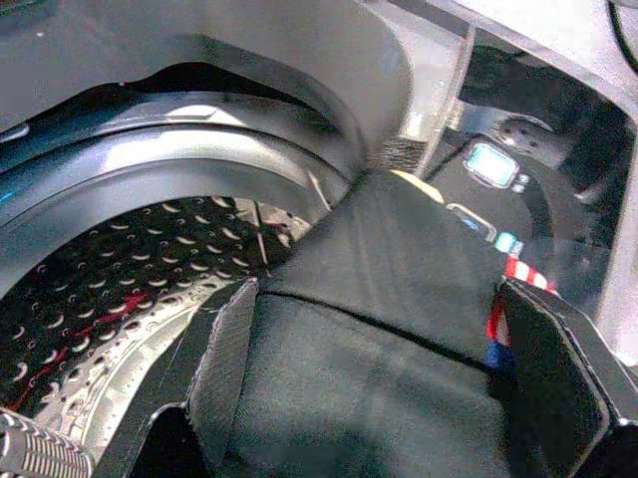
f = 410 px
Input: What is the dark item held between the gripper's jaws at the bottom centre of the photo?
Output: A piece of dark cloth
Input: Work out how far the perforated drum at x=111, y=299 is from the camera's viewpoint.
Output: Approximately 52.8 cm.
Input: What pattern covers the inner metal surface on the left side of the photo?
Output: It is covered in rows of small holes and raised bumps.
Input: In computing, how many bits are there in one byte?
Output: There are eight bits in one byte.
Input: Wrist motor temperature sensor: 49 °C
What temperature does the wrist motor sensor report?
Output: The wrist motor sensor reports 49 °C.
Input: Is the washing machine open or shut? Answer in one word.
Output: Open
